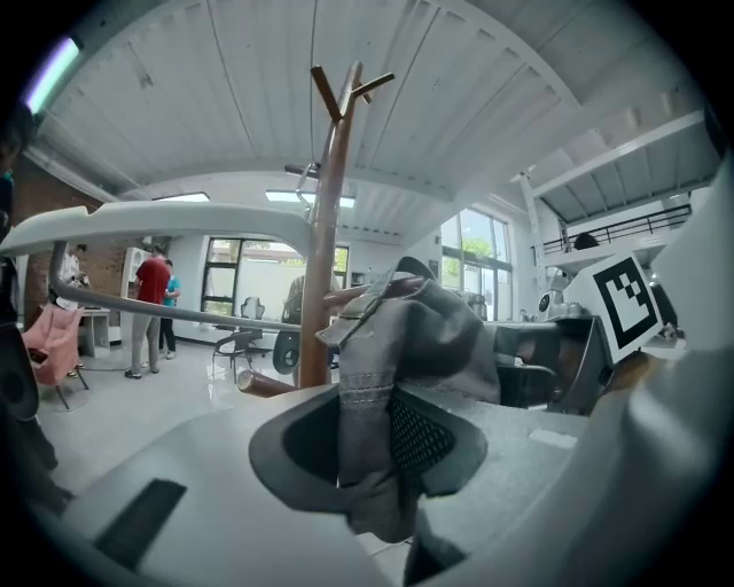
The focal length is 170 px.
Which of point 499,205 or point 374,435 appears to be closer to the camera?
point 374,435

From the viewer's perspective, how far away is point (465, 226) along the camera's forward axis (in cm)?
441.6

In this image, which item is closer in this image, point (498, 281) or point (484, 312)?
point (484, 312)

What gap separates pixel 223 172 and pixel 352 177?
173.7 cm

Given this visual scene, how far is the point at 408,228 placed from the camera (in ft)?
12.11

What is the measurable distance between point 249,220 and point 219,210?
0.03 m

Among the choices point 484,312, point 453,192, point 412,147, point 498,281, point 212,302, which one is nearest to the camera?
point 412,147

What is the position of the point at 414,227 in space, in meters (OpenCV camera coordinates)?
(1.028, -1.425, 3.466)

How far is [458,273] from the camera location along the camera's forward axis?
14.663 feet

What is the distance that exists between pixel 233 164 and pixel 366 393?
290.3 cm

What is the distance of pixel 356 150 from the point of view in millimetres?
1680

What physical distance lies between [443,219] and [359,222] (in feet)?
5.66

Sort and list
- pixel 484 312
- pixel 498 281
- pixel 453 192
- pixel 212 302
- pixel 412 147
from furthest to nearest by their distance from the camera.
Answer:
pixel 498 281, pixel 212 302, pixel 484 312, pixel 453 192, pixel 412 147

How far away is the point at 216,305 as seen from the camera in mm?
3183

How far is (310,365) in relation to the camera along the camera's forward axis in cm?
17.6

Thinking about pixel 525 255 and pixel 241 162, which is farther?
pixel 525 255

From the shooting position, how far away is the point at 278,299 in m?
3.52

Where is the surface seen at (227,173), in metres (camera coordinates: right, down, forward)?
(-1.817, -1.592, 1.630)

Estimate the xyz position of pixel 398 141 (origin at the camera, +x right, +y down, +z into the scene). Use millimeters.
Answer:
(354, -1676, 1511)

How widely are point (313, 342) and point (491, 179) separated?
2.65 meters

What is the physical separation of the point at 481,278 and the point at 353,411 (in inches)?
226.35

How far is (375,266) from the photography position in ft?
12.62

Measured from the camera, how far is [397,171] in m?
2.00
